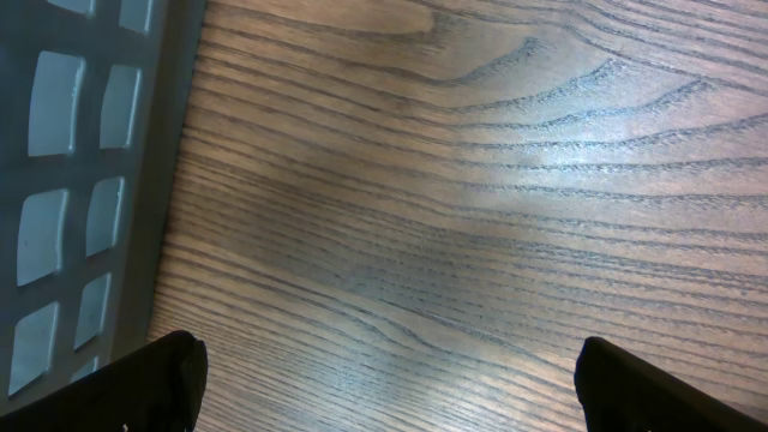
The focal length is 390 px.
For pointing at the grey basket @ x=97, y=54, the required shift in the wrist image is up.
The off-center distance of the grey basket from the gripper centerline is 0.08 metres left.
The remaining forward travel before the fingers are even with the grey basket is 0.04 metres.
